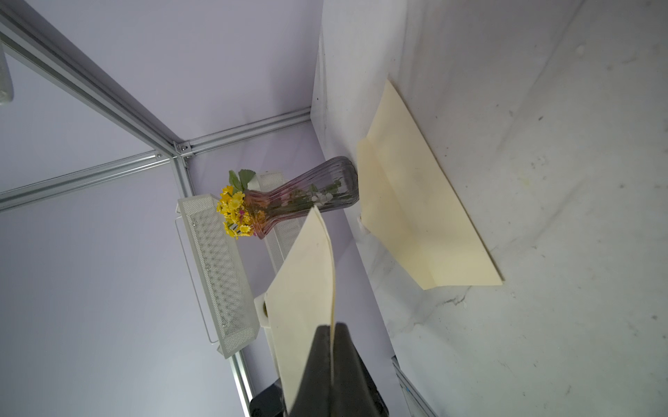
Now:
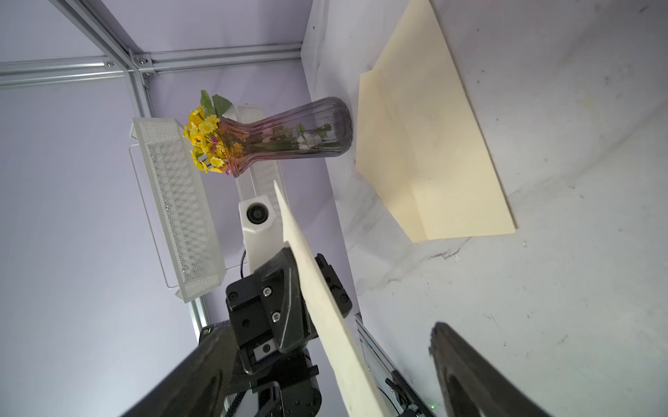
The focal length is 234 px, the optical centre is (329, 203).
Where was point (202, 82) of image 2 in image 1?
[230, 156]
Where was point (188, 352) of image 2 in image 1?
[232, 407]
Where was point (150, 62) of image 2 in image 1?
[189, 147]
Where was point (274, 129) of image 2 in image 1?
[291, 193]
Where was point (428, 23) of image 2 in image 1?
[400, 108]
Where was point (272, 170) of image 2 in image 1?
[294, 225]
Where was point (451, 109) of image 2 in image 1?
[431, 175]
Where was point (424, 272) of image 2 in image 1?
[441, 317]
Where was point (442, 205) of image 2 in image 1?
[441, 255]
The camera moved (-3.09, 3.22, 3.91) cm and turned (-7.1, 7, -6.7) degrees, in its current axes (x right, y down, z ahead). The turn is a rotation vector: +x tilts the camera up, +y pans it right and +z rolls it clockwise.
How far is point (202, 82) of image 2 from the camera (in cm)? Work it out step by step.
In image 1: (230, 156)
Lens distortion: small, but non-square pixels can throw off triangulation
Depth ≈ 58.7 cm
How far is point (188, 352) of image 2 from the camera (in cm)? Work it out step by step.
In image 1: (232, 407)
Lens distortion: small, but non-square pixels can throw off triangulation
Depth ≈ 58.1 cm
